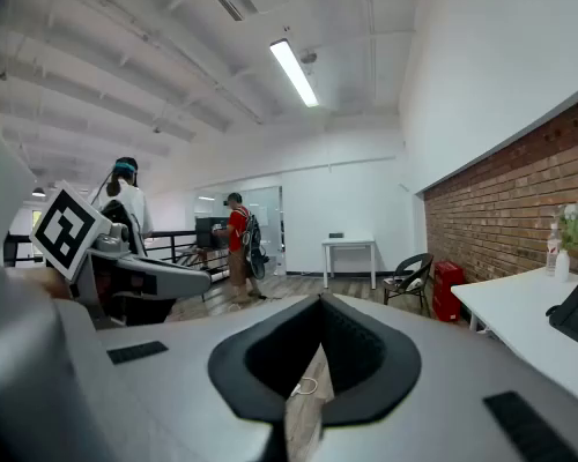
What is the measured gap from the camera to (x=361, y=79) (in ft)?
6.517

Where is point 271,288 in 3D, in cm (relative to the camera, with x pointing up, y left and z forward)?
(-100.9, 32.8, 309.5)

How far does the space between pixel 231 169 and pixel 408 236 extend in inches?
165.46

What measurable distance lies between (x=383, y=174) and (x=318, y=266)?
2122 millimetres

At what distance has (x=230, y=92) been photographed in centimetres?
261.4

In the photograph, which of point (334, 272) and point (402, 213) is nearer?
point (402, 213)

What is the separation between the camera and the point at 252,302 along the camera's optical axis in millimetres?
2582

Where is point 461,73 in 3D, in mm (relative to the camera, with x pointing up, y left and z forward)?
(1081, -1159, 544)

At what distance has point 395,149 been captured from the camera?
8.509 ft

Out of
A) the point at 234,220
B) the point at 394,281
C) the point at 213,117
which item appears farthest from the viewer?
the point at 213,117

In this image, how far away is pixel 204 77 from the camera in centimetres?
208.9

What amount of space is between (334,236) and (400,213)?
1.269 m

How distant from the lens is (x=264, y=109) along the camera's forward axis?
10.671ft

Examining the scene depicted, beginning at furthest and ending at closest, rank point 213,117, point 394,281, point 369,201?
point 213,117 > point 369,201 > point 394,281

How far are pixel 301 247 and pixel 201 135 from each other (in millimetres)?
4171

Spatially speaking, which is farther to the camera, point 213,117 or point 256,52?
point 213,117

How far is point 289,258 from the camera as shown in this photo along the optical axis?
3633 mm

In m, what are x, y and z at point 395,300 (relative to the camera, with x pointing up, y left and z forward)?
(-0.936, -1.320, 1.925)

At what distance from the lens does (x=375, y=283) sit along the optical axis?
245.4 centimetres

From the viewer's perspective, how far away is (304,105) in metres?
3.032

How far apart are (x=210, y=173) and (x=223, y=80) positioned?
8.620 feet

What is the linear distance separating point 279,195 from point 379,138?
237.7cm
